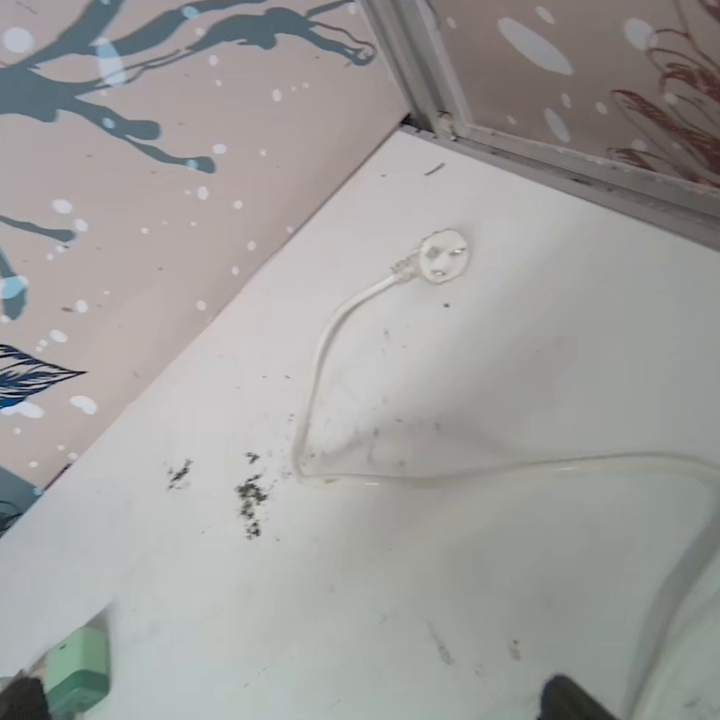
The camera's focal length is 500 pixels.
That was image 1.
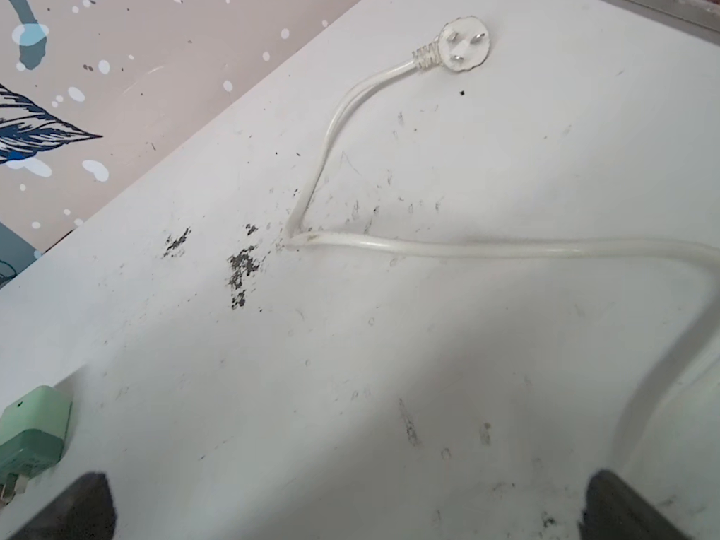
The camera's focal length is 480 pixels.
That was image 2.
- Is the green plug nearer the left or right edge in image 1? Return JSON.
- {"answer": "left"}
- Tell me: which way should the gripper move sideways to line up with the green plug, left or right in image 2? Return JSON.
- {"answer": "left"}
